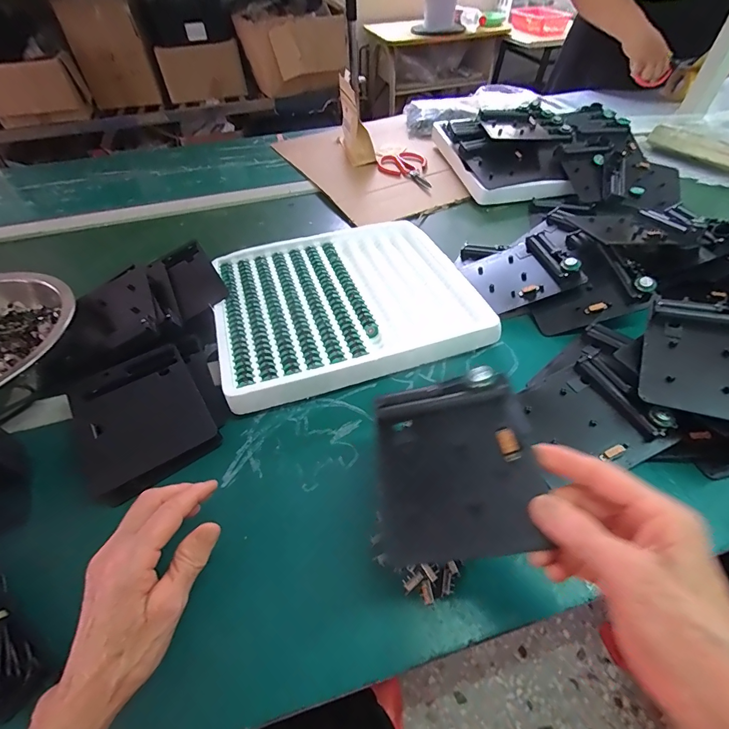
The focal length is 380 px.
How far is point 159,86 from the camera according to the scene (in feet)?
5.84

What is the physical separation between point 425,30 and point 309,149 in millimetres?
1608

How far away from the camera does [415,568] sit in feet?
1.00

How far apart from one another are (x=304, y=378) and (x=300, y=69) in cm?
176.8

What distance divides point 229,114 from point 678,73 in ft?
5.58

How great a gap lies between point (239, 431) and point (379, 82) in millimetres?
2458

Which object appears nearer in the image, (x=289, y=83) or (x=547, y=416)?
(x=547, y=416)

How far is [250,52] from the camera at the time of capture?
160.9 cm

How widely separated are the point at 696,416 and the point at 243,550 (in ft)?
1.33

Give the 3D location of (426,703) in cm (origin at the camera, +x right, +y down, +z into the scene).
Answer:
(13.4, 73.2, 82.0)

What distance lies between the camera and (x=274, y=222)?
0.69 meters

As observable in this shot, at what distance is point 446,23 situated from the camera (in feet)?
6.18

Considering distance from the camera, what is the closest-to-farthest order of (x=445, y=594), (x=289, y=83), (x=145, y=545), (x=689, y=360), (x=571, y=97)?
1. (x=145, y=545)
2. (x=445, y=594)
3. (x=689, y=360)
4. (x=571, y=97)
5. (x=289, y=83)

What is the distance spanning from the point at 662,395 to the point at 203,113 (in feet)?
6.93

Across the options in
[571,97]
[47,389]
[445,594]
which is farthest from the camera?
[571,97]

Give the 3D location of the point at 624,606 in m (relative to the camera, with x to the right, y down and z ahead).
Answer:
(0.124, 0.115, 0.181)

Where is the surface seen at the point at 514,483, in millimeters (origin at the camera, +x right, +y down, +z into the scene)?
(99, 79, 251)

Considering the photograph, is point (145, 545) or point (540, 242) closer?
point (145, 545)

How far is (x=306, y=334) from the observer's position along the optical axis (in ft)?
1.47

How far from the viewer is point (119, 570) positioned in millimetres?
237

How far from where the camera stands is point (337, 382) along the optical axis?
0.41 metres

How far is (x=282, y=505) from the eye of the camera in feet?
1.13

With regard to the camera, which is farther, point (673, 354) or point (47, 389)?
point (47, 389)
